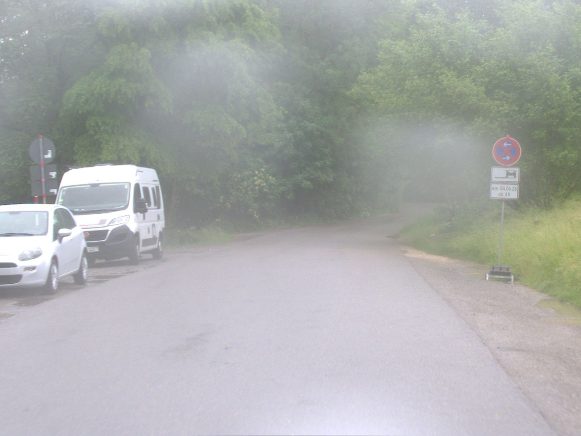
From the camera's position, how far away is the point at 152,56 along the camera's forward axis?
4515cm

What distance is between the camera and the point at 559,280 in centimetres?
2215

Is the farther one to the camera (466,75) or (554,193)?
(554,193)

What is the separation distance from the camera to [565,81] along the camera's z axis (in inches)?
1465

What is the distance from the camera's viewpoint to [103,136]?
46.5 metres

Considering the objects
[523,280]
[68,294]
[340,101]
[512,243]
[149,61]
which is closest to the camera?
[68,294]

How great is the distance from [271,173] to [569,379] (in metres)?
53.5

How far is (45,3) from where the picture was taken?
165 ft

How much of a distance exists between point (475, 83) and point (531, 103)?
10.2ft

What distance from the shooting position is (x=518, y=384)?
32.7 feet

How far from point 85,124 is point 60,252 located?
28.3 meters

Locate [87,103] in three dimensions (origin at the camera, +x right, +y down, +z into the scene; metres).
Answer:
(-7.46, -4.16, 45.75)

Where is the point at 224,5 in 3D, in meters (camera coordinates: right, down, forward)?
(-2.52, -8.00, 47.23)

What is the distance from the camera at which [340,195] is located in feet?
226

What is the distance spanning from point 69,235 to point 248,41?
85.5 feet

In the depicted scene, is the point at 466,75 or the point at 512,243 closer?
the point at 512,243

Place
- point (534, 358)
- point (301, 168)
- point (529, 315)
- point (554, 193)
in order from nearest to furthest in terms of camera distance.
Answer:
point (534, 358) < point (529, 315) < point (554, 193) < point (301, 168)

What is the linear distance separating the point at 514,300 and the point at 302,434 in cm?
1226

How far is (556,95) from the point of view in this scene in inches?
1472

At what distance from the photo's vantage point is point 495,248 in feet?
108

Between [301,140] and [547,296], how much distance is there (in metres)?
44.6

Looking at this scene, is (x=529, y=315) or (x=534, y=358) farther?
(x=529, y=315)

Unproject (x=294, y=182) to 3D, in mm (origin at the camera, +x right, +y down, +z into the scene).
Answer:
(202, -1800, 64555)
